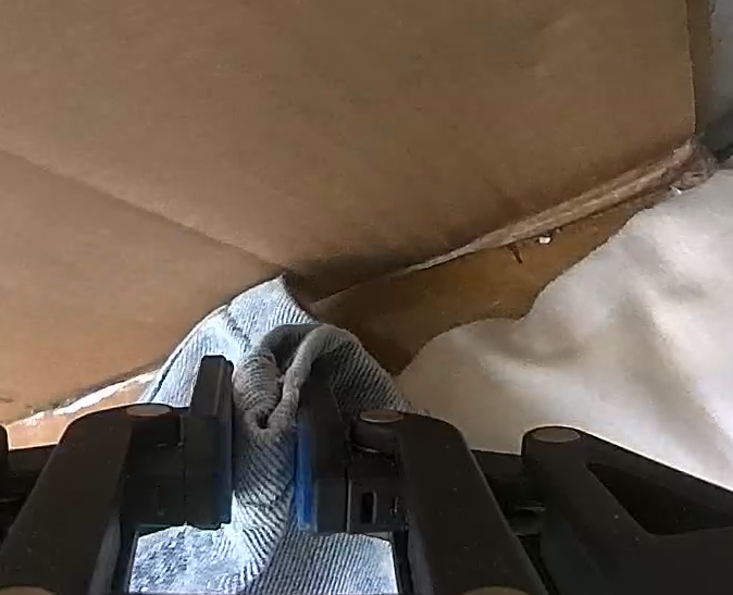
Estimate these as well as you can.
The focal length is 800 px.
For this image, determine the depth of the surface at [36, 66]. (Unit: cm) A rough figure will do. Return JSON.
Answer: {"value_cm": 10}
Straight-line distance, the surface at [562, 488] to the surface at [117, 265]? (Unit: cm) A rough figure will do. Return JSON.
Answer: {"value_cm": 10}
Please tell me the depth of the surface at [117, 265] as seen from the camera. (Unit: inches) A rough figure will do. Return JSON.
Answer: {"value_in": 6}
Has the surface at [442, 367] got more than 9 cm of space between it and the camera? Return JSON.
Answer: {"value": true}
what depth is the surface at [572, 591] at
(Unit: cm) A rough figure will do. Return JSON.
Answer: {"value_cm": 7}
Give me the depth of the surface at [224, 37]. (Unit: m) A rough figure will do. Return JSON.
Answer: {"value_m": 0.10}
